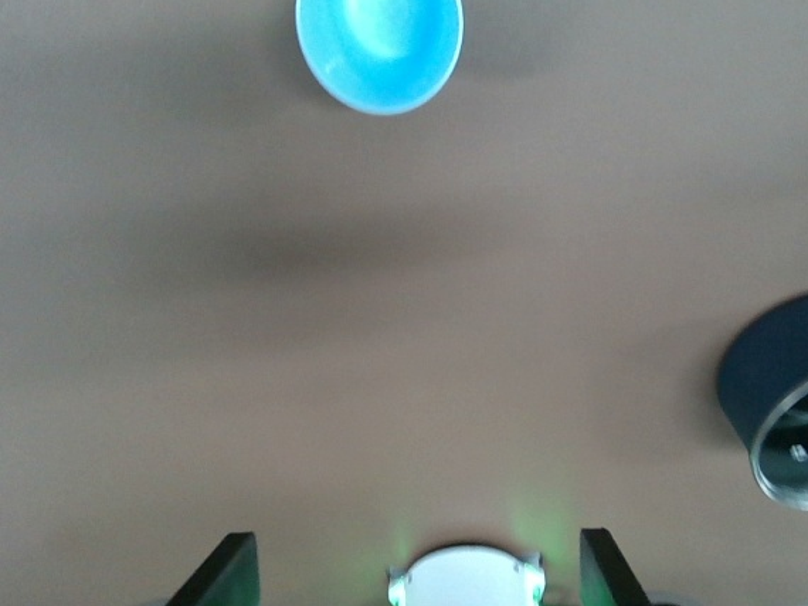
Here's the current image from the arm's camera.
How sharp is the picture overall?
It is somewhat soft and grainy, with blurry shadows across the surface.
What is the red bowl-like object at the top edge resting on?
It's light blue, not red, and rests on a plain greyish-brown surface.
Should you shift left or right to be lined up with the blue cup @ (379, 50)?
Left
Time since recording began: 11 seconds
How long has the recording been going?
11 seconds
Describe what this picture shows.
A bright blue bowl-like object and a dark cylindrical container sit on a plain greyish-brown surface, with gripper parts along the bottom edge.
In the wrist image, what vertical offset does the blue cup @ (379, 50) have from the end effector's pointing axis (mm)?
210 mm up
